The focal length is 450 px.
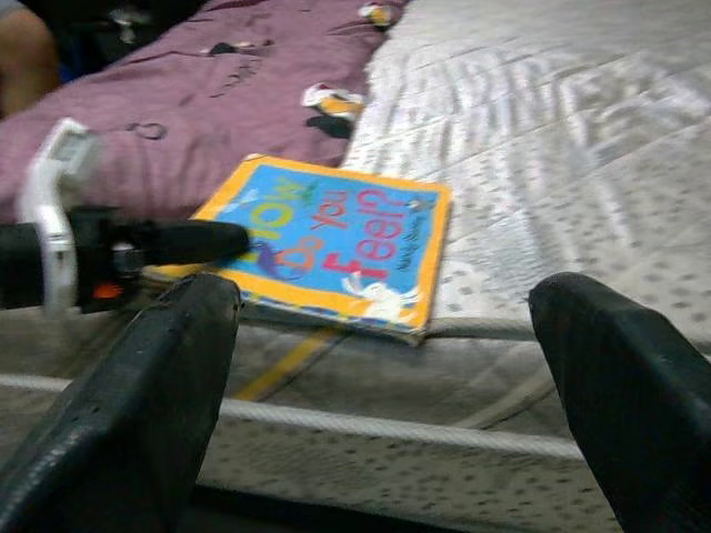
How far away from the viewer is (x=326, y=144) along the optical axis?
1.483 feet

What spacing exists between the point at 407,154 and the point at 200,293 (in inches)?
15.45

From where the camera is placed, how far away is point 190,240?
276mm

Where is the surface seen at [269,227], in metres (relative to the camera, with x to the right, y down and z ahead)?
(-0.062, -0.025, 0.323)

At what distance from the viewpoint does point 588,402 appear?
0.080 metres

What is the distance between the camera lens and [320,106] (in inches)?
20.22

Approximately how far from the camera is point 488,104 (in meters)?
0.541

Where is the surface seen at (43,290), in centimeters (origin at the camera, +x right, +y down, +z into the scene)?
(-15.8, 1.4, 22.9)

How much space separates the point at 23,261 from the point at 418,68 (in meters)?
0.594

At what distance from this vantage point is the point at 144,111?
0.428 meters

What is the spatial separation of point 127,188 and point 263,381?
18.6 centimetres

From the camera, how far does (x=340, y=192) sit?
14.15 inches

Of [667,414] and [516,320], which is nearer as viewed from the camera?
[667,414]

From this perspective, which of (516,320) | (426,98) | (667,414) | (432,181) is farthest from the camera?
(426,98)

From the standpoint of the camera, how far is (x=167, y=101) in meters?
0.558

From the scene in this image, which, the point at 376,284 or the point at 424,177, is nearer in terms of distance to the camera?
the point at 376,284

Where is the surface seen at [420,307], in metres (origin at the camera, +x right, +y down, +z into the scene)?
(0.039, 0.027, 0.276)

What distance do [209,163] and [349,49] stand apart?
403mm

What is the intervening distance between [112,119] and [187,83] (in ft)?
0.693

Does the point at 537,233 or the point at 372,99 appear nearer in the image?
the point at 537,233

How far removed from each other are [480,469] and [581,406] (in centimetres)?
23.3

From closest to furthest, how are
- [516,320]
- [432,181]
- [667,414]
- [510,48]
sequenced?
[667,414], [516,320], [432,181], [510,48]

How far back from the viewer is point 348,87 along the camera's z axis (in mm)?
567
